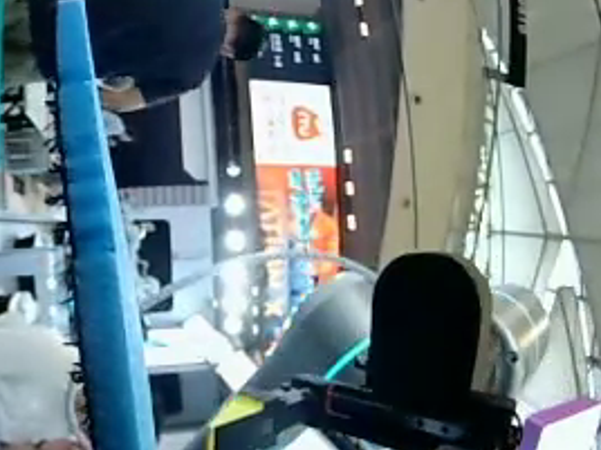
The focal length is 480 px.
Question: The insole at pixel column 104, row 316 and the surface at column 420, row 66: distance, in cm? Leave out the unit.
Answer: 624.6

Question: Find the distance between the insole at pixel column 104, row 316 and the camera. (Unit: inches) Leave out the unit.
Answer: 2.4

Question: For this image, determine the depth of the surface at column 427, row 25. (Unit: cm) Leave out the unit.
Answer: 555.9

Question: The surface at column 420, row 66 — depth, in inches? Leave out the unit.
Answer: 225.6

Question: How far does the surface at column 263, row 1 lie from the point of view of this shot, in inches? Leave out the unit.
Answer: 269.5

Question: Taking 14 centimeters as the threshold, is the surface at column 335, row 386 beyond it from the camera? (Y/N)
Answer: Y

